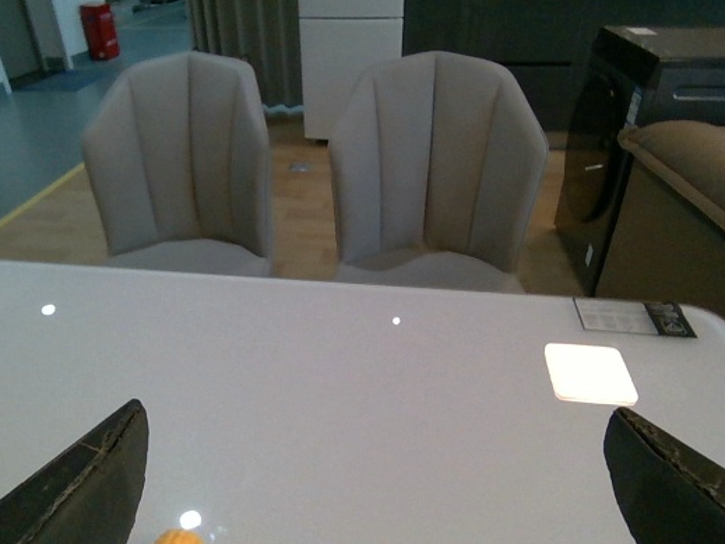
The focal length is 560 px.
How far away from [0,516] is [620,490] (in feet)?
0.316

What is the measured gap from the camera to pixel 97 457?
7.8 cm

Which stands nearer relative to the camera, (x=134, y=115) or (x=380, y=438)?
(x=380, y=438)

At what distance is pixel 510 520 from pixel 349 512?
139mm

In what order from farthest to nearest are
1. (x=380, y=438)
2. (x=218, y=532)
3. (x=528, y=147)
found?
(x=528, y=147)
(x=380, y=438)
(x=218, y=532)

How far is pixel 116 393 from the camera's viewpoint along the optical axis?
1.953ft

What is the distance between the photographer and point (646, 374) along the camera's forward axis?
0.657 m

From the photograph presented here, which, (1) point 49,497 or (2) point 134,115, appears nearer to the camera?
(1) point 49,497

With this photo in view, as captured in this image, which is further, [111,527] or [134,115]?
[134,115]

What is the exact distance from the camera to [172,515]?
1.491 feet

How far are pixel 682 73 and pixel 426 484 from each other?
1641 millimetres

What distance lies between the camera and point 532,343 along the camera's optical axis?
701 millimetres

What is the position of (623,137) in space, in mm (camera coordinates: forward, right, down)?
(1760, 795, -408)

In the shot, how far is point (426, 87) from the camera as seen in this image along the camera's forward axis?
1232mm

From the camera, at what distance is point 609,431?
10.3 centimetres

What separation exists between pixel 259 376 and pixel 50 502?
0.571 m

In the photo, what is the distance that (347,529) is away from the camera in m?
0.458

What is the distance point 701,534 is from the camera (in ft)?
0.257

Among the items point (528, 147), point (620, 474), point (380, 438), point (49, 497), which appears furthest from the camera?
point (528, 147)

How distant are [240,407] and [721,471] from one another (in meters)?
0.545

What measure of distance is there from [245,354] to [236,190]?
0.782 meters

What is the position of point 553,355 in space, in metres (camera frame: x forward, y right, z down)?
(0.679, 0.230, 0.102)

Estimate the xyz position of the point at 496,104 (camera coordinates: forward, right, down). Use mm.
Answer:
(1191, 277, -348)
